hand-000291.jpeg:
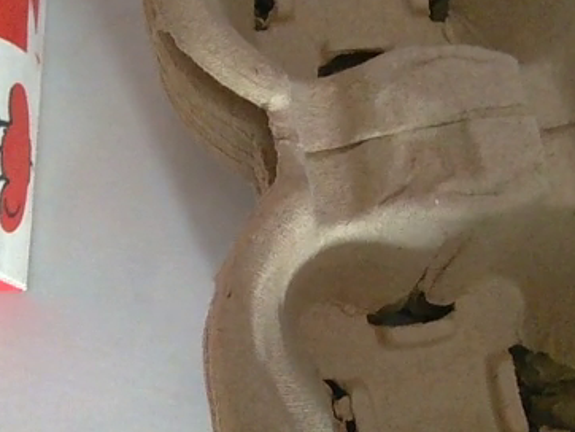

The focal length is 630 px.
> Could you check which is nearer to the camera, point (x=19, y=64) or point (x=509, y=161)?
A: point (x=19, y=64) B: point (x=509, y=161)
B
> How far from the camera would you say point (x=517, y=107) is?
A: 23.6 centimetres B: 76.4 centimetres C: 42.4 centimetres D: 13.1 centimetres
D
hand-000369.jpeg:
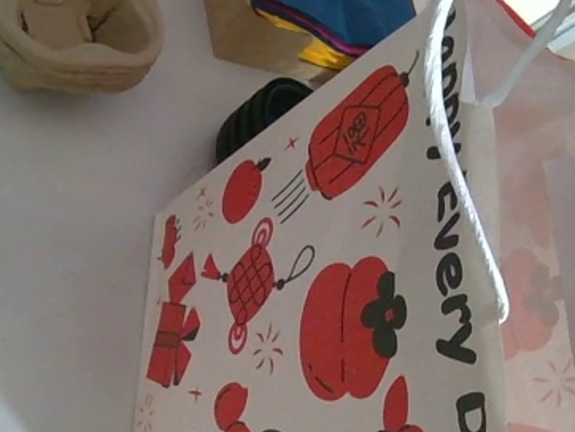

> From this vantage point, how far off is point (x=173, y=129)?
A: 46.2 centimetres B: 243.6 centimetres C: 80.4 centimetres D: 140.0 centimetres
A
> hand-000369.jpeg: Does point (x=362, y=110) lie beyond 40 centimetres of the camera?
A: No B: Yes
A
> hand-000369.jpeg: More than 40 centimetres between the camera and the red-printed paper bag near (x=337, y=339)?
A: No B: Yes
A
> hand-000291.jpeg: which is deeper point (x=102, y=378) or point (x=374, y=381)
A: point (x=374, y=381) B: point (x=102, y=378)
B
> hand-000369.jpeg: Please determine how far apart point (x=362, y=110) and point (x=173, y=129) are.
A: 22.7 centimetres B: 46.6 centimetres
A
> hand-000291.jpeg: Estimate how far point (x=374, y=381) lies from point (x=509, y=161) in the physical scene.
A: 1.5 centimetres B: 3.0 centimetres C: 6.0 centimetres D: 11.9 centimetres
C
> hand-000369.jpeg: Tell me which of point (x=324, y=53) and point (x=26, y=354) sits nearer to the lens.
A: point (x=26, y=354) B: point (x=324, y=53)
A
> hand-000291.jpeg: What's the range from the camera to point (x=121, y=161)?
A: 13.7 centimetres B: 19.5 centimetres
B
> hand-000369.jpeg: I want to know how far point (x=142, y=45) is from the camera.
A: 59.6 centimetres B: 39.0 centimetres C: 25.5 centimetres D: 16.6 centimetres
B
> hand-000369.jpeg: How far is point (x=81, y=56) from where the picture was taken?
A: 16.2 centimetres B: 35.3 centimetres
B
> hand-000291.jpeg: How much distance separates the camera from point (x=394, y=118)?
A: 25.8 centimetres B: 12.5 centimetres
B
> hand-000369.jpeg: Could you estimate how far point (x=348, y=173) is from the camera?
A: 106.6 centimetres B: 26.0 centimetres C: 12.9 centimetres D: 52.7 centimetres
B
